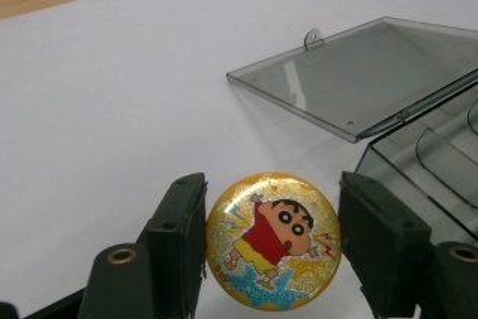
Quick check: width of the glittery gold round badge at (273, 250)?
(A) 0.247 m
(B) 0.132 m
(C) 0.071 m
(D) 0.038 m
(D) 0.038 m

